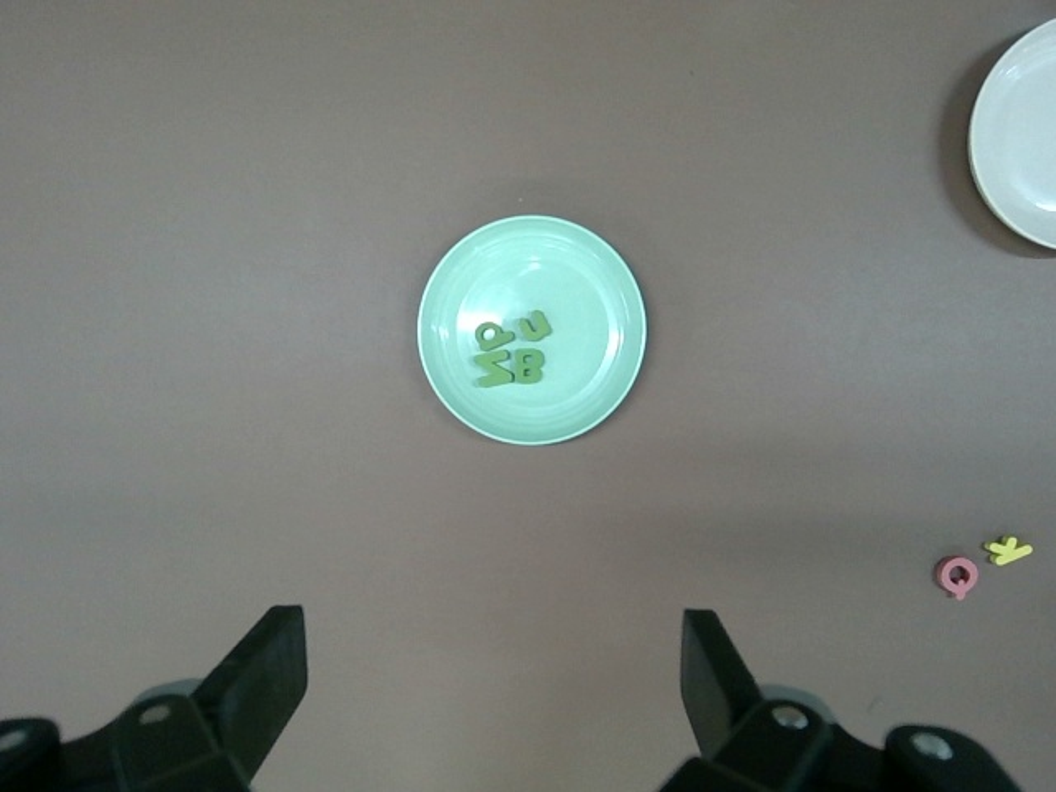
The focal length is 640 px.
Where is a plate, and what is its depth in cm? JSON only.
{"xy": [533, 312], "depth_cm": 57.6}
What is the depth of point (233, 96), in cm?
57.9
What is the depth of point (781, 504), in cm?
58.5
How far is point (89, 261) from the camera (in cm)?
59.3
